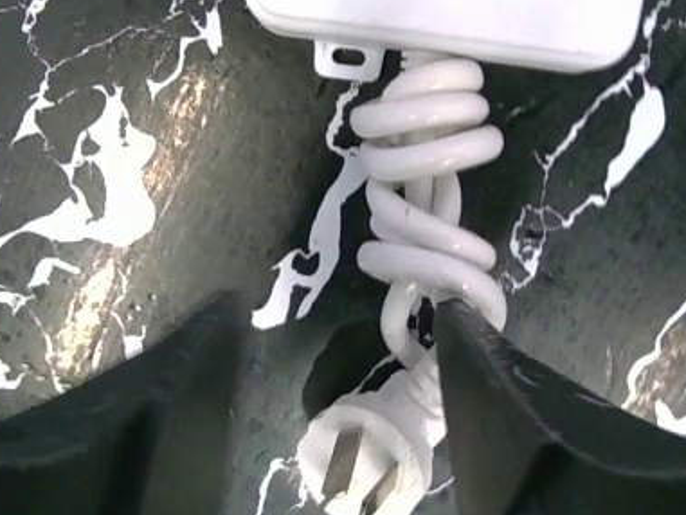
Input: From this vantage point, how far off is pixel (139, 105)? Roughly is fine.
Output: 17 centimetres
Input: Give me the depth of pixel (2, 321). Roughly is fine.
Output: 18 centimetres
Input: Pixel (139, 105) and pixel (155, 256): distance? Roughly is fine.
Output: 4 centimetres
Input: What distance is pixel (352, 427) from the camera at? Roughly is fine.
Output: 16 centimetres
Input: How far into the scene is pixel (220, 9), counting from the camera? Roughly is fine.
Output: 16 centimetres
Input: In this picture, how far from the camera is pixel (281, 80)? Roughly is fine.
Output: 17 centimetres
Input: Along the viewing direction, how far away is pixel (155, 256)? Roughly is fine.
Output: 18 centimetres
